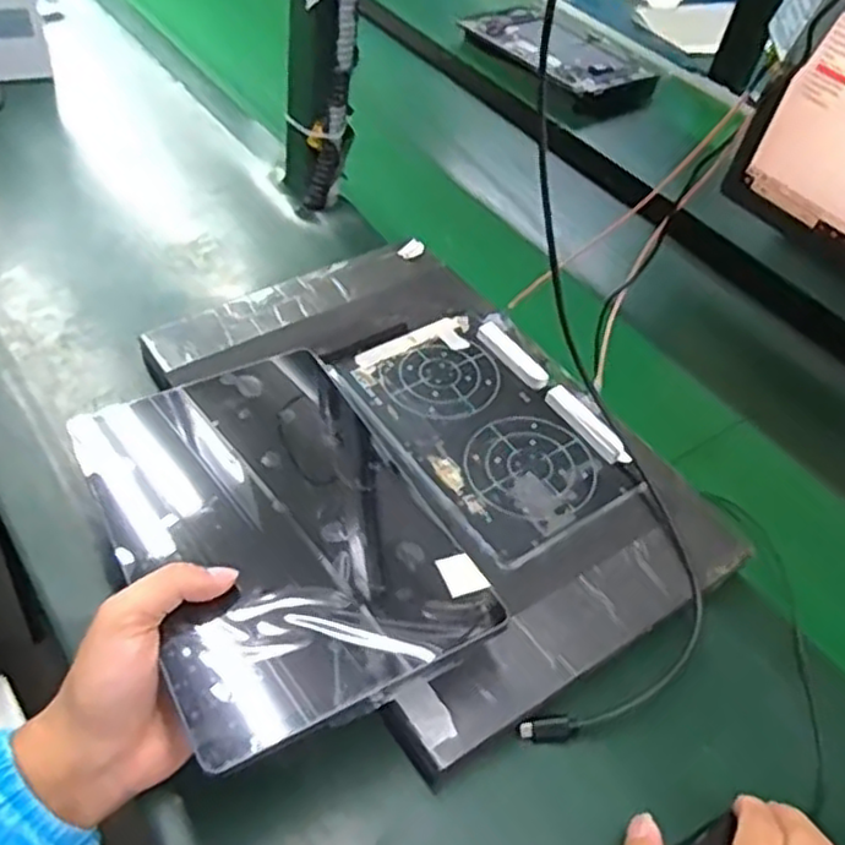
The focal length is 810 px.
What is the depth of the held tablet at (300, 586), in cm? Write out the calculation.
Edges: (232, 371), (365, 708)
True size ≈ 20.7 cm
Apparent size = √((365 - 232)² + (708 - 371)²) = 362 px
Depth = focal length × true size / apparent size = 810 × 20.7 / 362 = 46.3 cm
